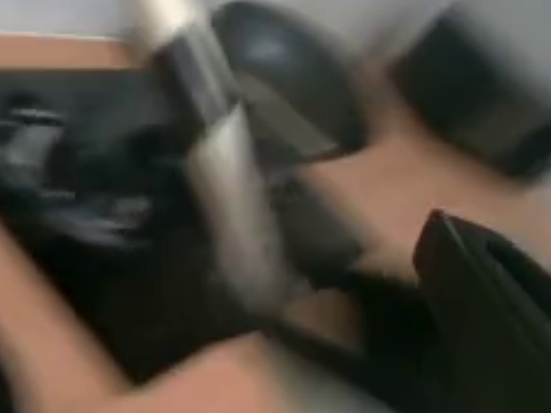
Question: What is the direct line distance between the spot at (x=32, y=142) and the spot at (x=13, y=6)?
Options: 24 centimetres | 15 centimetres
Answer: 24 centimetres

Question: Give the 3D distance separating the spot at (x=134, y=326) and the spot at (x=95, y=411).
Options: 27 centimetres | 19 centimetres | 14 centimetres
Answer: 14 centimetres

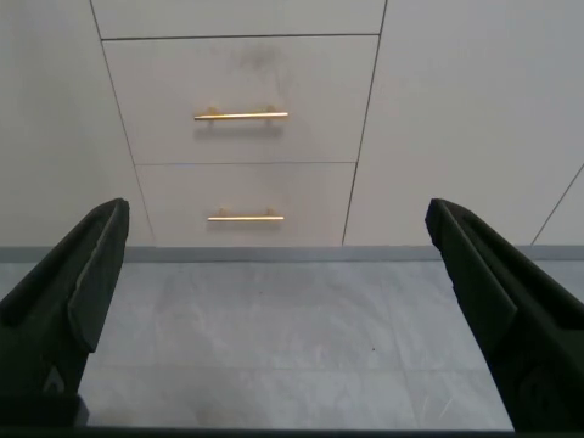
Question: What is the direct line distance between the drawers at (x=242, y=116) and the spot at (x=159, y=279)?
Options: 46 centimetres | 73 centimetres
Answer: 46 centimetres

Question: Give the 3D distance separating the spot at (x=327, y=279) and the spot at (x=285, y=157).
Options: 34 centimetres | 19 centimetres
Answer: 34 centimetres

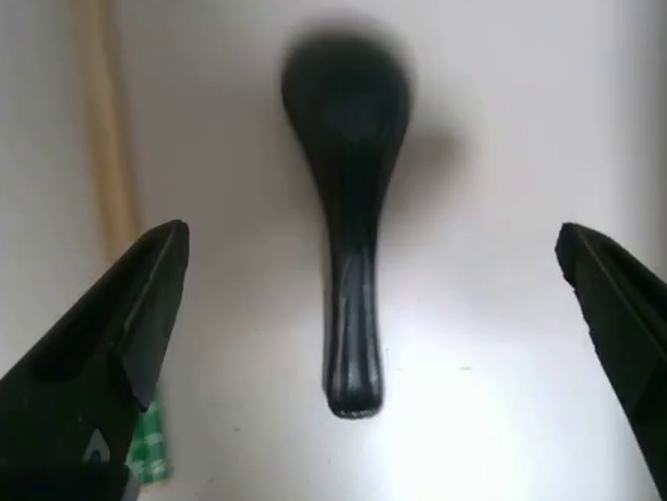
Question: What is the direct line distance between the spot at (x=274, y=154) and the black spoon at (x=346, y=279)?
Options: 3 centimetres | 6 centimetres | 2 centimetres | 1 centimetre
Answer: 6 centimetres

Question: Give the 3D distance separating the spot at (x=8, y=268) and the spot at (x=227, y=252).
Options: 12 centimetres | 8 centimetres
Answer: 8 centimetres

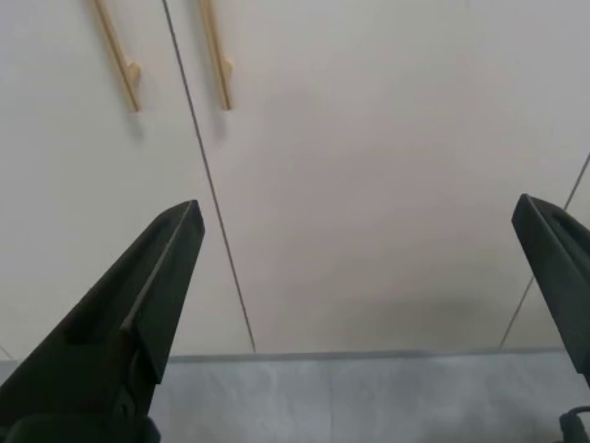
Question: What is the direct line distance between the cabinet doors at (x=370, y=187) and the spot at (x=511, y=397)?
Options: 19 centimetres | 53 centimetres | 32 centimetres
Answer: 53 centimetres

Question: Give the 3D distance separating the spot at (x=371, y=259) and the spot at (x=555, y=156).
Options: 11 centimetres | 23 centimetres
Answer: 23 centimetres

